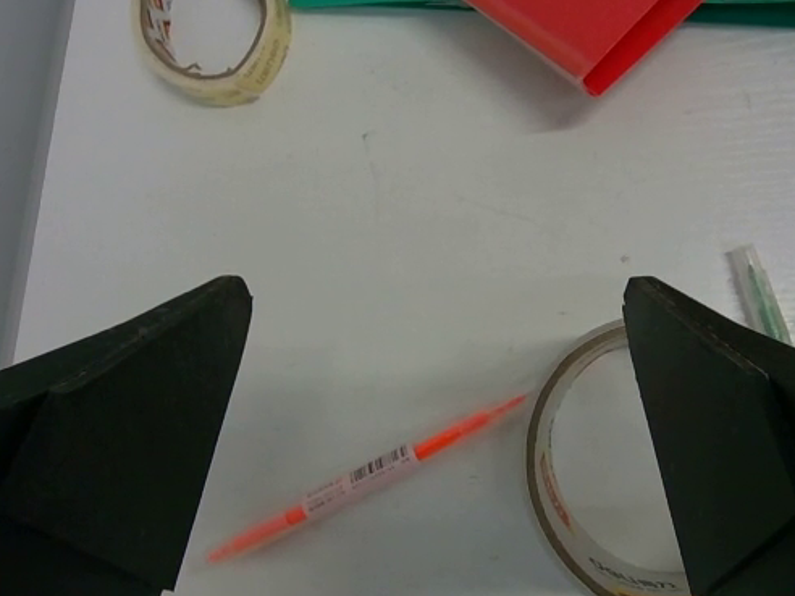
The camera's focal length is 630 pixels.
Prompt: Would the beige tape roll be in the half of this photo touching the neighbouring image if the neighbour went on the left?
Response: yes

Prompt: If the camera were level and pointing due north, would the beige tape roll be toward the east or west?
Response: west

